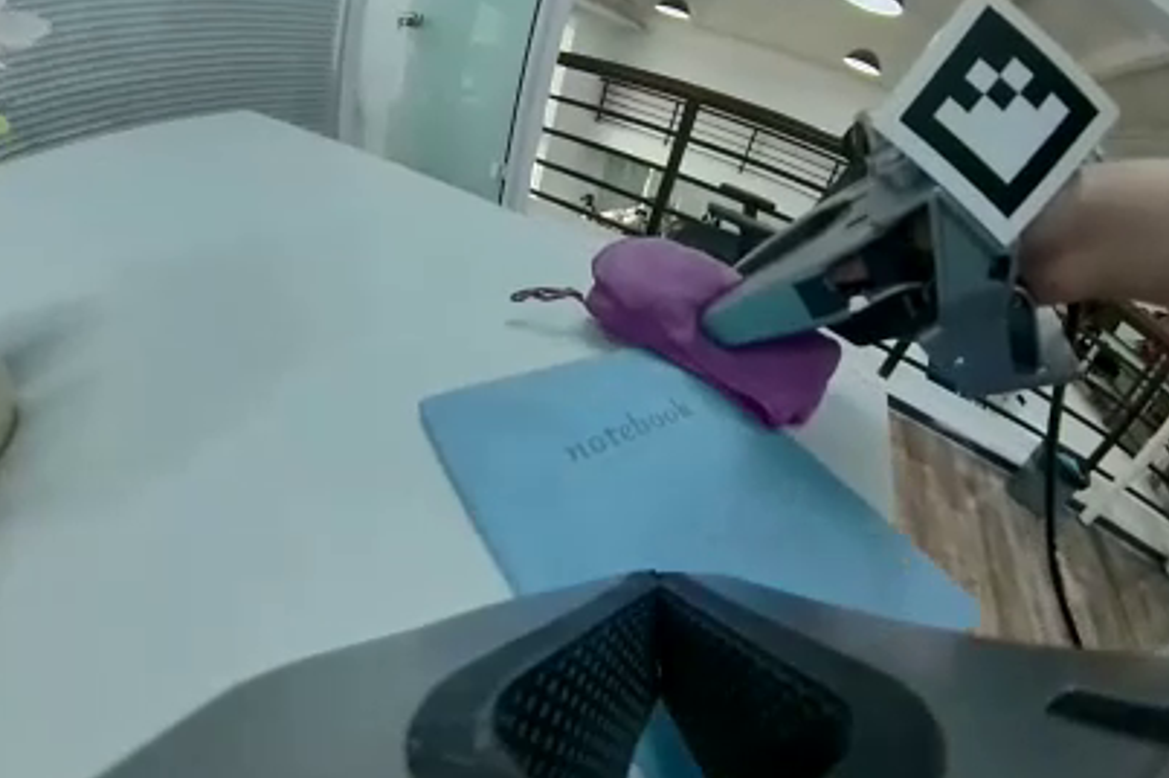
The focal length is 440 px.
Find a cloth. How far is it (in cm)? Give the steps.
Location: (651, 288)
Endpoints: (595, 259), (824, 389)
Size in the image = √((824 - 595)² + (389 - 259)²) = 263 px
Real size ≈ 14.1 cm
Depth = focal length × real size / size in the image = 440 × 14.1 / 263 = 23.6 cm
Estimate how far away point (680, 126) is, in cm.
196.2
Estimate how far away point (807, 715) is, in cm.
5.5
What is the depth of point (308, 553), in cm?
11.2
